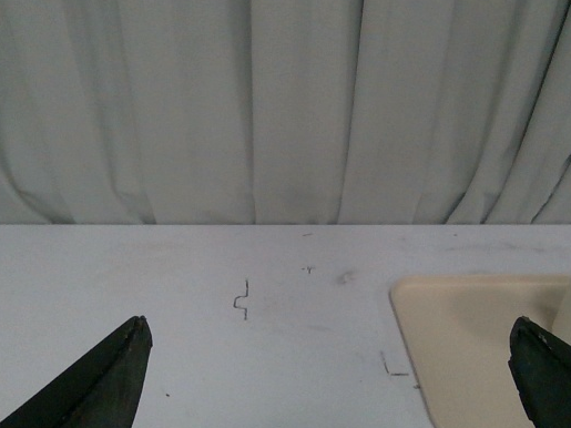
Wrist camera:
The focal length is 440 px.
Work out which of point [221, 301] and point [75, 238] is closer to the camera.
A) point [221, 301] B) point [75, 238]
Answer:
A
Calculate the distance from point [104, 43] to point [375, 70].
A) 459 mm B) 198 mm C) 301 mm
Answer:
C
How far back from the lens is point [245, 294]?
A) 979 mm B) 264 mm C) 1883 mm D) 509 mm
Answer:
D
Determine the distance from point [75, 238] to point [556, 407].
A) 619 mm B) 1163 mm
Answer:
A
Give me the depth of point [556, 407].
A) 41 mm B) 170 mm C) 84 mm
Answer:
C
